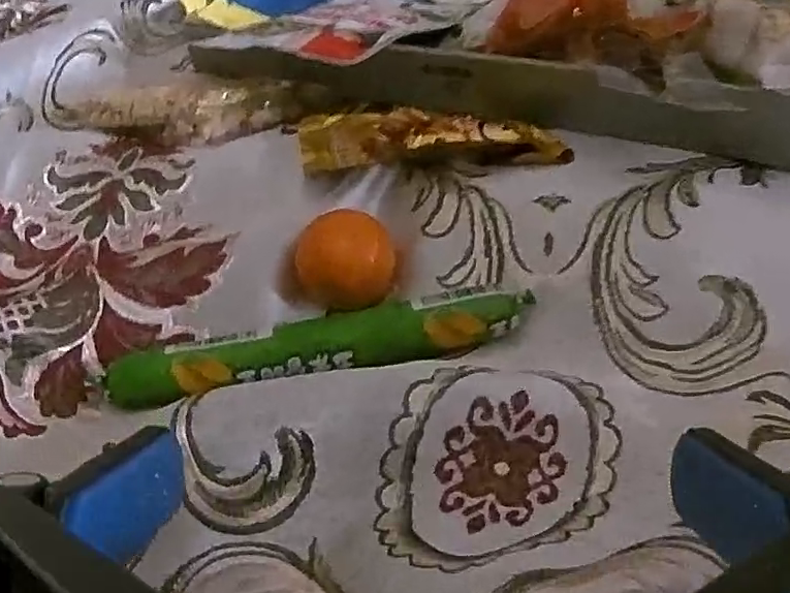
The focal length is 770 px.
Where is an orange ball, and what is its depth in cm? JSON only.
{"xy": [347, 260], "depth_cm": 25.5}
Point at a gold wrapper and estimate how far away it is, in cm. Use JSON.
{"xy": [430, 142], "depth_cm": 30.1}
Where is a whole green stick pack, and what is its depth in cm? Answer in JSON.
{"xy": [316, 348], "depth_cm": 23.6}
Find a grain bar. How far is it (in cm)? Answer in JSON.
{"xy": [182, 105], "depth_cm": 33.1}
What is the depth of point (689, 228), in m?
0.257
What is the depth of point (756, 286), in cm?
23.9
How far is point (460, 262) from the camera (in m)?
0.264
